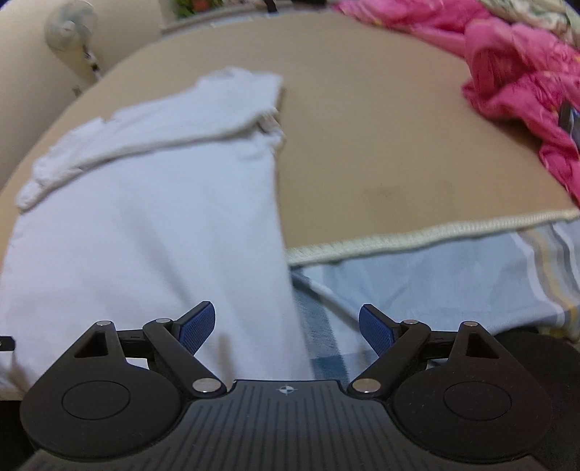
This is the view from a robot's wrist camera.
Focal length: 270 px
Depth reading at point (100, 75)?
1.77 m
